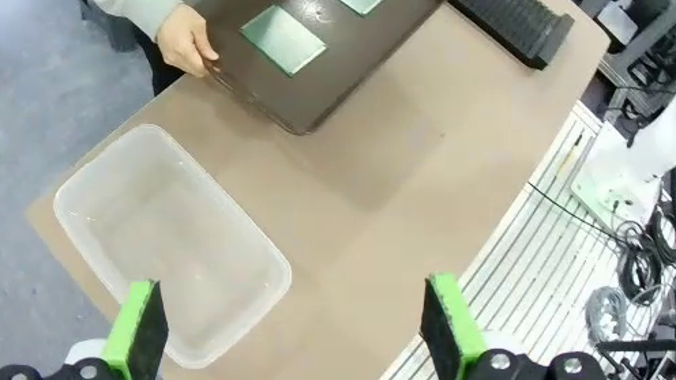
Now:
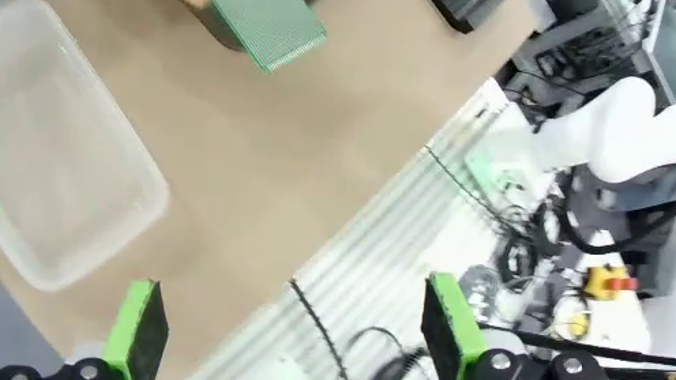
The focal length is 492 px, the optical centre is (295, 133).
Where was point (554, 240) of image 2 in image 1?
[673, 245]
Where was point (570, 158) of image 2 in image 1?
[665, 163]
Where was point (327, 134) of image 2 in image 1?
[430, 193]
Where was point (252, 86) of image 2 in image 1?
[354, 164]
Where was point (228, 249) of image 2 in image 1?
[355, 314]
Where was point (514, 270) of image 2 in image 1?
[638, 283]
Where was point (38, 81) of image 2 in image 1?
[162, 192]
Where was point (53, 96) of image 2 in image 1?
[178, 203]
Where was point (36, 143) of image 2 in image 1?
[169, 246]
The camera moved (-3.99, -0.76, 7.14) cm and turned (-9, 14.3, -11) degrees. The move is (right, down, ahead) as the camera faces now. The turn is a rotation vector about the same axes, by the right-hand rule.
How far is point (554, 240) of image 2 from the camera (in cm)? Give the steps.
In image 1: (673, 245)
Lens distortion: too large to triangulate
Estimated depth ≈ 113.9 cm
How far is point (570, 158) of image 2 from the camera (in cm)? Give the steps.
In image 1: (665, 163)
Lens distortion: too large to triangulate
Estimated depth ≈ 91.9 cm
